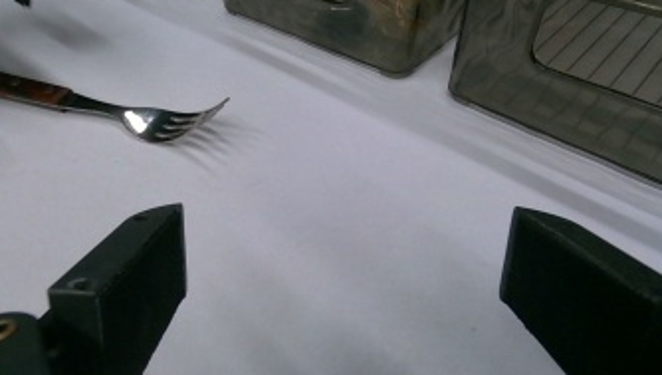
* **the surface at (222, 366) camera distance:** 5 in
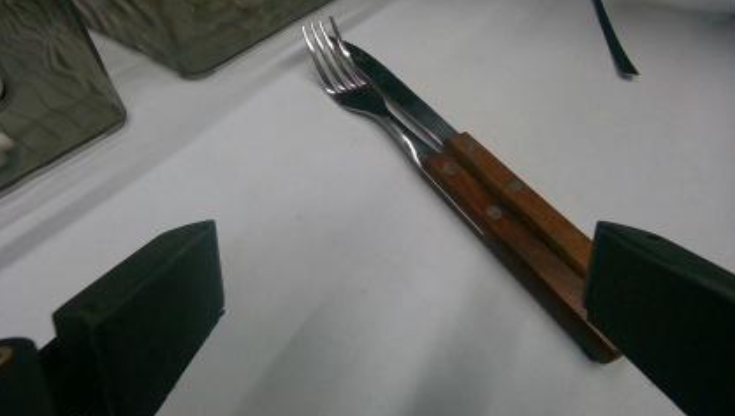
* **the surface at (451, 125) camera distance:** 8 in
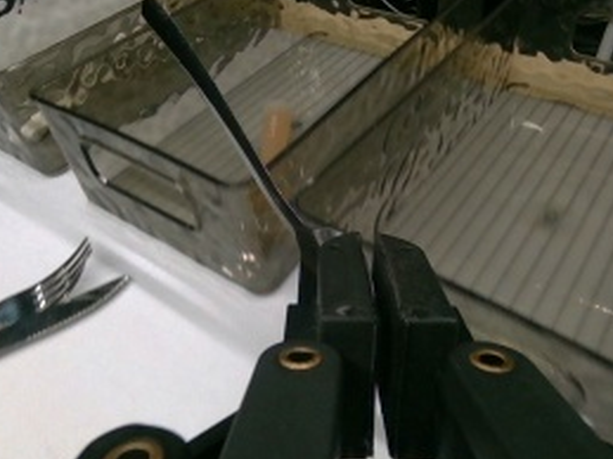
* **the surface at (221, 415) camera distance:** 9 in
